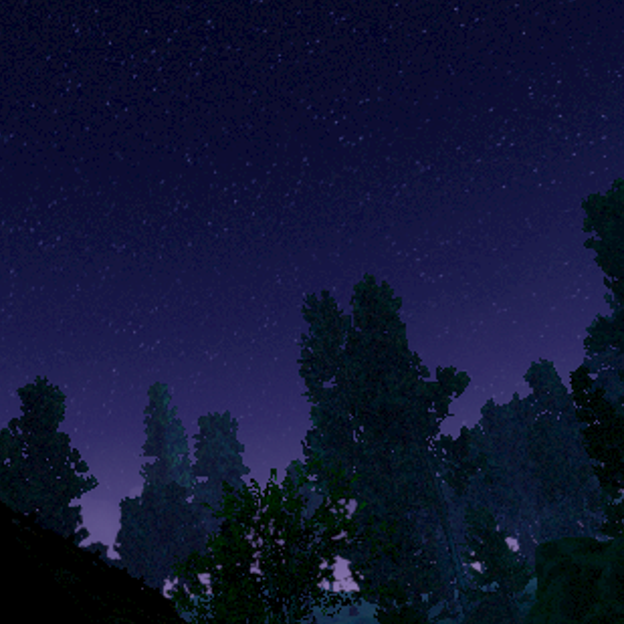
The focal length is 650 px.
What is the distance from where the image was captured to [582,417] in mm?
68508

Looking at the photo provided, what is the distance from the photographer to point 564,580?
58.6 metres

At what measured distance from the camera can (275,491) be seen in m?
41.0

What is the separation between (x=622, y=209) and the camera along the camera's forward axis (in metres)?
88.2

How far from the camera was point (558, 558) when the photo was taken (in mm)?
64236

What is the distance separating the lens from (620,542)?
198 ft
